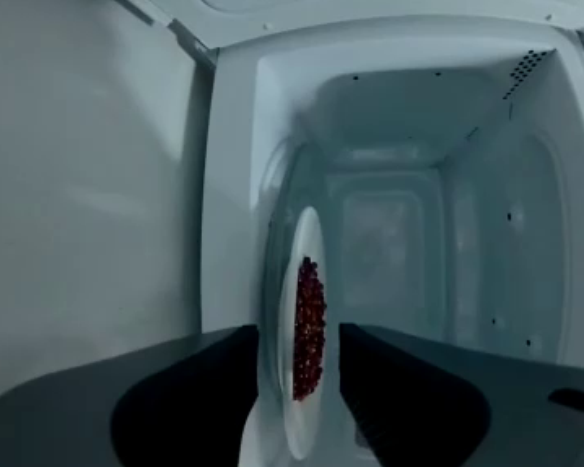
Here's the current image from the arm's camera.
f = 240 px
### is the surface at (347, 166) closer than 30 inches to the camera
yes

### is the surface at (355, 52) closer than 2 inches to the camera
no

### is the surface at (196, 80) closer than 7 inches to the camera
yes

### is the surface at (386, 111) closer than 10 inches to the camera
yes

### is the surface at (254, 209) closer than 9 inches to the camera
yes

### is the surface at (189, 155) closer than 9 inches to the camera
yes

